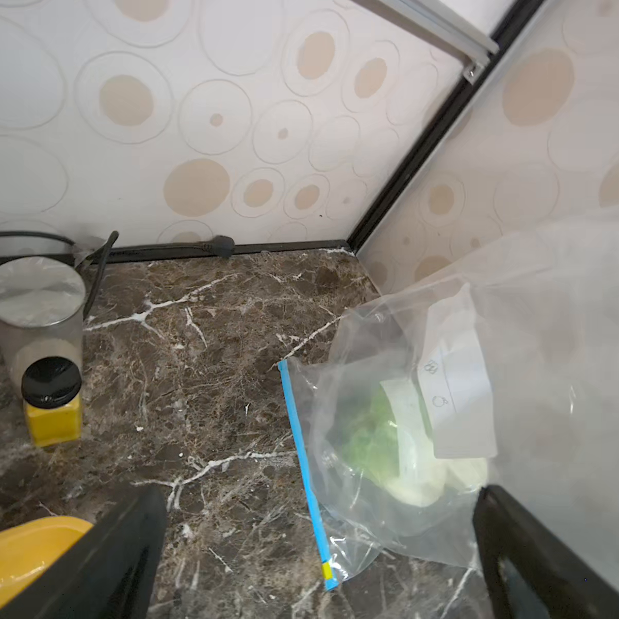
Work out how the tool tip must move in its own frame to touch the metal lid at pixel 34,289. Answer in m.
It's 0.240 metres to the left, 0.030 metres down and 0.207 metres forward in the gripper's frame.
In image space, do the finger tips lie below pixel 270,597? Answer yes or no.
No.
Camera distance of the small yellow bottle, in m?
Looks like 0.306 metres.
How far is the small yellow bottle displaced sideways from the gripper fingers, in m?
0.235 metres to the left.
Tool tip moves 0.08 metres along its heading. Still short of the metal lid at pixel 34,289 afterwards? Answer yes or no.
yes
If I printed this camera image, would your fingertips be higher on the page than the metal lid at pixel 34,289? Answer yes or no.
No.
